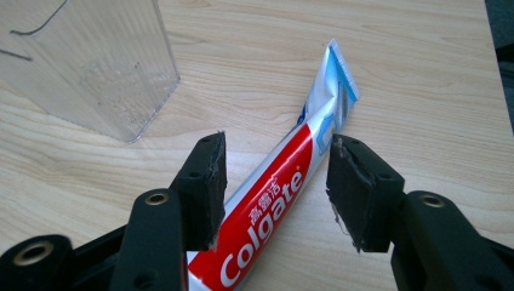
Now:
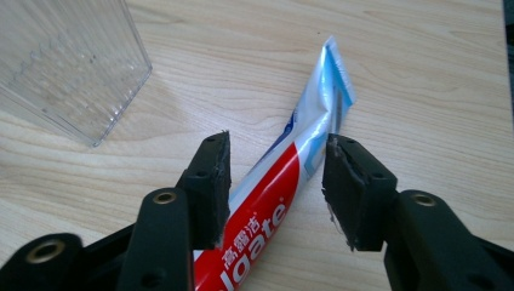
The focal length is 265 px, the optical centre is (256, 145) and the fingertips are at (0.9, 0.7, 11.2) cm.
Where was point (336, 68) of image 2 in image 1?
[339, 66]
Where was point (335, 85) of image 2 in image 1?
[339, 80]
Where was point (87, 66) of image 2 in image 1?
[126, 79]
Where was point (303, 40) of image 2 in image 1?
[310, 51]
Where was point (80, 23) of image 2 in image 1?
[120, 47]
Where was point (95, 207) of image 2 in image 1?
[133, 192]
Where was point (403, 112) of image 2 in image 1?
[403, 104]
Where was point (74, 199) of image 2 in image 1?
[115, 186]
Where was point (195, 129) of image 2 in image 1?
[219, 125]
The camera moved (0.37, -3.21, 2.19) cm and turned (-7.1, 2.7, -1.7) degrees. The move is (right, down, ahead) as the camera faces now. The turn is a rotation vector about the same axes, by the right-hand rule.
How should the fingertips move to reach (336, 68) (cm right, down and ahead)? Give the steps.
Same point in image 1: (339, 66)
Lens distortion: small
Corrected for the turn = (339, 66) rotated by (7.1, -2.7, 1.7) degrees = (332, 33)
Shift in y = 33 - 68 = -35 px
Pixels from centre = 33 - 145 = -112 px
Depth = (focal length · move down - pixels from centre · move ahead) / shift = (265 · (-3.21) - (-112) · 2.19) / (-35) = (-850.65 - (-245.28)) / (-35) = -605.37 / (-35) = 17.3 cm
Right of the camera = (x - centre x) · depth / focal length = (336 - 256) · 17.3 / 265 = 5.2 cm
Down from the camera = (y - centre y) · depth / focal length = (68 - 145) · 17.3 / 265 = -5.0 cm
From the fingertips = (right, down, depth) - fingertips = (5.2, -5.0, 17.3) - (0.9, 0.7, 11.2) = (4.3, -5.7, 6.1) cm
If I closed now, would that point be between the fingertips? no
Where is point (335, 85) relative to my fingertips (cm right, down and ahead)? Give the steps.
Same point in image 1: (339, 80)
Lens distortion: small
Corrected for the turn = (339, 80) rotated by (7.1, -2.7, 1.7) degrees = (331, 48)
Shift in y = 48 - 85 = -37 px
Pixels from centre = 48 - 145 = -97 px
Depth = (focal length · move down - pixels from centre · move ahead) / shift = (265 · (-3.21) - (-97) · 2.19) / (-37) = (-850.65 - (-212.43)) / (-37) = -638.22 / (-37) = 17.2 cm
Right of the camera = (x - centre x) · depth / focal length = (335 - 256) · 17.2 / 265 = 5.1 cm
Down from the camera = (y - centre y) · depth / focal length = (85 - 145) · 17.2 / 265 = -3.9 cm
From the fingertips = (right, down, depth) - fingertips = (5.1, -3.9, 17.2) - (0.9, 0.7, 11.2) = (4.2, -4.6, 6.0) cm
If I closed now, would that point be between the fingertips? no
